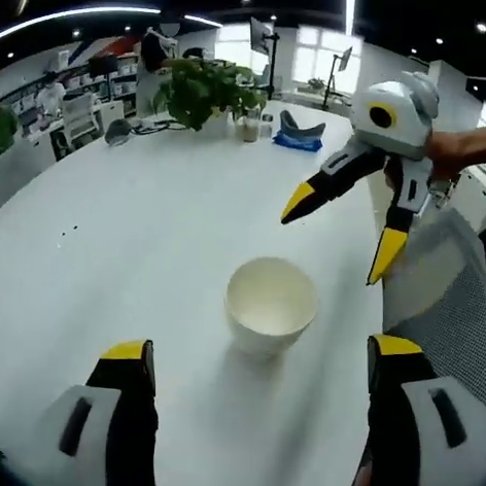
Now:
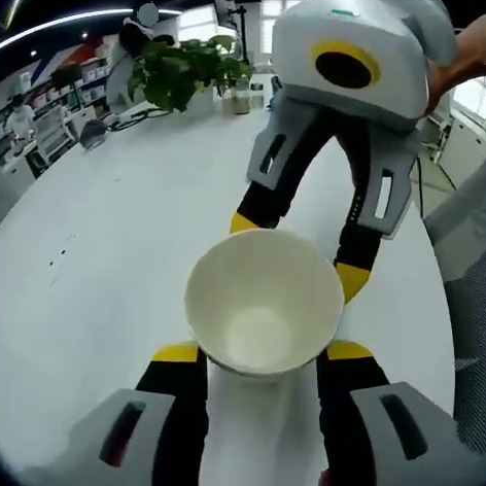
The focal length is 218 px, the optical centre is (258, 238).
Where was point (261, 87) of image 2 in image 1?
[271, 118]
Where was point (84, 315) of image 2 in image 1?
[83, 275]
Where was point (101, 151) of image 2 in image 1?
[122, 150]
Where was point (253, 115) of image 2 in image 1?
[258, 144]
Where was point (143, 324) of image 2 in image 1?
[126, 289]
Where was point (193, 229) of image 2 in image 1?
[180, 230]
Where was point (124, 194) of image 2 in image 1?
[134, 192]
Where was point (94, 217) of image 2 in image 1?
[106, 205]
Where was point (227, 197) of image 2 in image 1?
[212, 210]
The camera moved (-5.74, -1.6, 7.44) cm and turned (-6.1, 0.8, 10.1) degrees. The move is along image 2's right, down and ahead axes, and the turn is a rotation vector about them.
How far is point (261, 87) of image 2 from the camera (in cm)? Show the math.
In image 1: (271, 118)
Lens distortion: too large to triangulate
Depth ~ 61.1 cm
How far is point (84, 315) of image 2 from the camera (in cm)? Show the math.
In image 1: (83, 275)
Lens distortion: too large to triangulate
Depth ~ 19.7 cm
